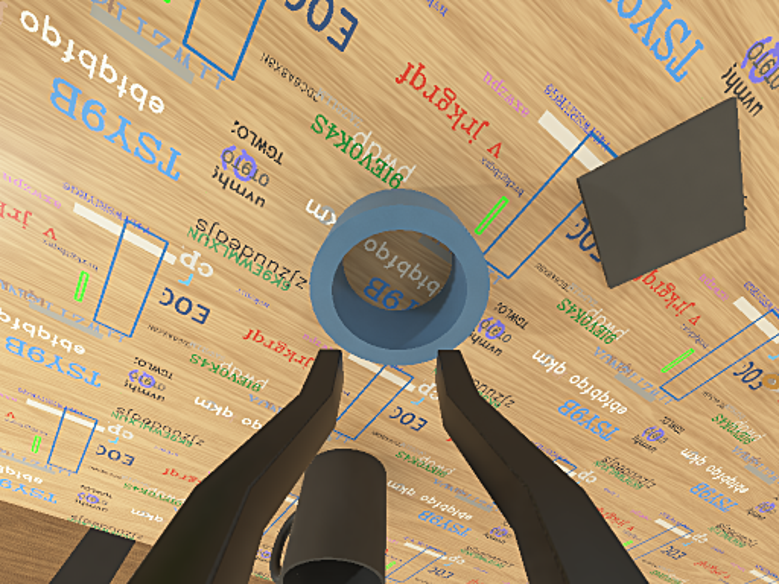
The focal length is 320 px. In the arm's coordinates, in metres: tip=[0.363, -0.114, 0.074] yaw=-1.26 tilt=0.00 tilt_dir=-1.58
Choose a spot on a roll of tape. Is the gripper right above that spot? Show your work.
Roll of tape: at (408, 326)
Spot straight below the gripper: (389, 271)
Error right in the picture ≈ 0.013 m
Error up in the picture ≈ -0.031 m
Picture right, in the arm's axes = (cos(yaw), sin(yaw)) = (cos(-1.26), sin(-1.26)) = (0.306, -0.952)
Picture up, in the arm's axes = (-sin(yaw), cos(yaw)) = (0.952, 0.306)
Move = error right × picture right + error up × picture up = 0.013 × (0.306, -0.952) + (-0.031) × (0.952, 0.306) = (-0.026, -0.022) m
Goal = tip + move = (0.363, -0.114) + (-0.026, -0.022) = (0.337, -0.136) m
Length of the move = √((-0.026)² + (-0.022)²) = 0.034 m
Lined up (within 0.02 m)? 0.034 ≥ 0.02, so no
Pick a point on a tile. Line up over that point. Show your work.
Tile: at (667, 195)
Spot straight below the gripper: (389, 271)
Error right in the picture ≈ 0.172 m
Error up in the picture ≈ 0.055 m
Picture right, in the arm's axes = (cos(yaw), sin(yaw)) = (cos(-1.26), sin(-1.26)) = (0.306, -0.952)
Picture up, in the arm's axes = (-sin(yaw), cos(yaw)) = (0.952, 0.306)
Move = error right × picture right + error up × picture up = 0.172 × (0.306, -0.952) + 0.055 × (0.952, 0.306) = (0.105, -0.147) m
Goal = tip + move = (0.363, -0.114) + (0.105, -0.147) = (0.468, -0.261) m
Length of the move = √(0.105² + (-0.147)²) = 0.181 m
Lined up before moving (within 0.02 m)? 0.181 ≥ 0.02, so no
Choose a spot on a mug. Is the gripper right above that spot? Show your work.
Mug: at (335, 523)
Spot straight below the gripper: (389, 271)
Error right in the picture ≈ -0.041 m
Error up in the picture ≈ -0.187 m
Picture right, in the arm's axes = (cos(yaw), sin(yaw)) = (cos(-1.26), sin(-1.26)) = (0.306, -0.952)
Picture up, in the arm's axes = (-sin(yaw), cos(yaw)) = (0.952, 0.306)
Move = error right × picture right + error up × picture up = -0.041 × (0.306, -0.952) + (-0.187) × (0.952, 0.306) = (-0.191, -0.018) m
Goal = tip + move = (0.363, -0.114) + (-0.191, -0.018) = (0.172, -0.132) m
Length of the move = √((-0.191)² + (-0.018)²) = 0.192 m
Lined up (within 0.02 m)? 0.192 ≥ 0.02, so no
